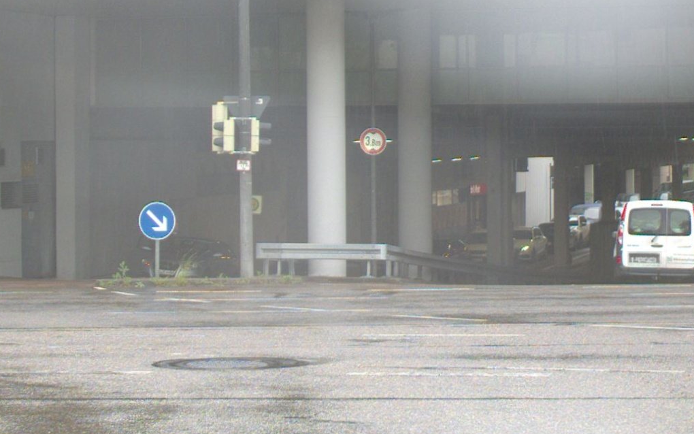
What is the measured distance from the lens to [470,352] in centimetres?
1912

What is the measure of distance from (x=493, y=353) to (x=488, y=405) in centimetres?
404

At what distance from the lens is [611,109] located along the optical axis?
65.3 m

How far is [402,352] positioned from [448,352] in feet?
1.24

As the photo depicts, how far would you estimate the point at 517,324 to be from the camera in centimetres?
2264

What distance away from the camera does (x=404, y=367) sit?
58.5 feet

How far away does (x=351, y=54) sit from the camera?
48.4 m

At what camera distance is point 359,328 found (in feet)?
73.9

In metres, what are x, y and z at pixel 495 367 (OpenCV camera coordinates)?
(1.14, 1.15, 17.89)

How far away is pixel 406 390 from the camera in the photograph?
1607 centimetres

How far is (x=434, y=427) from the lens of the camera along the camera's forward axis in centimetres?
1353

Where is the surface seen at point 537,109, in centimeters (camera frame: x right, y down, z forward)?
(538, -303, 6587)

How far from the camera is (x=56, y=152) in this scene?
57208 millimetres

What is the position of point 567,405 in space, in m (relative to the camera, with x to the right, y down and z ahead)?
(1.38, 1.18, 14.75)
